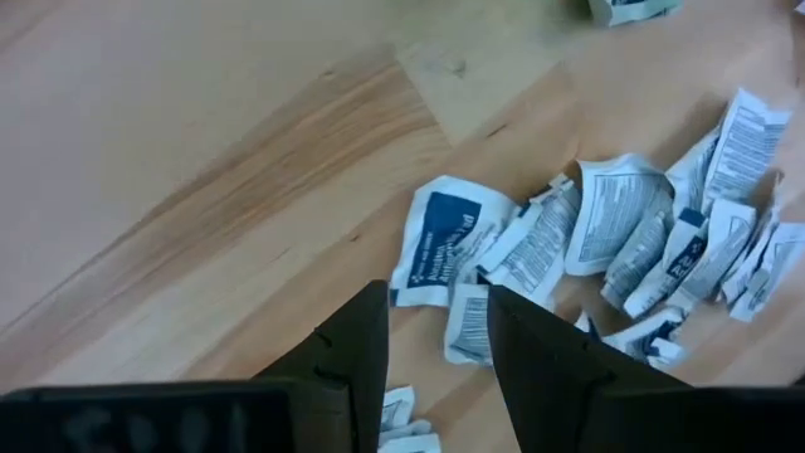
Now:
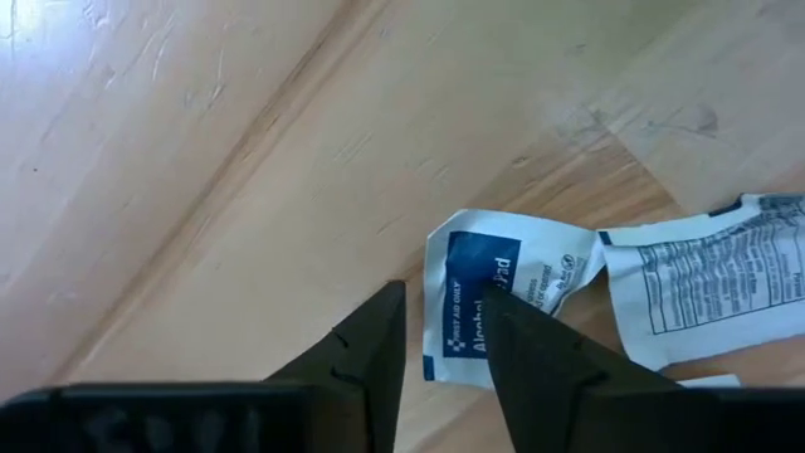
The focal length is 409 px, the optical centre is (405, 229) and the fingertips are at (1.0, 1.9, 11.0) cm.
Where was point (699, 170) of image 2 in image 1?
[454, 101]
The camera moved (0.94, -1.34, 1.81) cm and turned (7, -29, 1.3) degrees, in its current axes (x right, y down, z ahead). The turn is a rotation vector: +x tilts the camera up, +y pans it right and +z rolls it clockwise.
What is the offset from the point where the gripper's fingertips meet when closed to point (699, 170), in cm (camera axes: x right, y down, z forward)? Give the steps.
Same point in image 1: (454, 101)
Lens distortion: small
Without the rotation = (454, 101) rotated by (-7, 29, -1.3) degrees = (691, 130)
Disparity in y = 130 - 170 = -40 px
Pixels from centre = 130 - 229 = -99 px
Depth = (focal length * move down - pixels from centre * move ahead) / disparity = (409 * (-1.34) - (-99) * 1.81) / (-40) = (-548.06 - (-179.19)) / (-40) = -368.87 / (-40) = 9.2 cm
Right of the camera = (x - centre x) * depth / focal length = (699 - 405) * 9.2 / 409 = 6.6 cm
Down from the camera = (y - centre y) * depth / focal length = (170 - 229) * 9.2 / 409 = -1.3 cm
From the fingertips = (right, down, depth) - fingertips = (6.6, -1.3, 9.2) - (1.0, 1.9, 11.0) = (5.6, -3.2, -1.8) cm
Between the fingers? no
